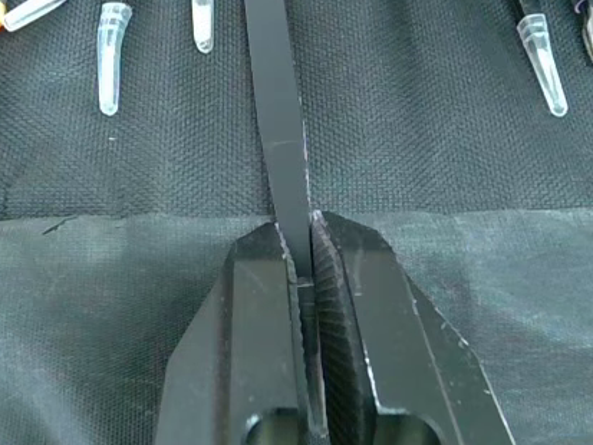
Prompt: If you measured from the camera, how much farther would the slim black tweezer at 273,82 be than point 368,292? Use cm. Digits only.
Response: 4

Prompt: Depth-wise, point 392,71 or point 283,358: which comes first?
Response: point 283,358

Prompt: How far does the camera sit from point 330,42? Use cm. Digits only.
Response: 12

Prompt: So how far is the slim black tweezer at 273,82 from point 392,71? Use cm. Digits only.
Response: 3

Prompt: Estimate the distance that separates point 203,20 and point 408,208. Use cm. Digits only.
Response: 6

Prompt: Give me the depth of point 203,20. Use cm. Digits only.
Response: 12

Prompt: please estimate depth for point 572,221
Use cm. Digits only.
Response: 12

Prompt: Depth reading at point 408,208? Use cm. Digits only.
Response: 11

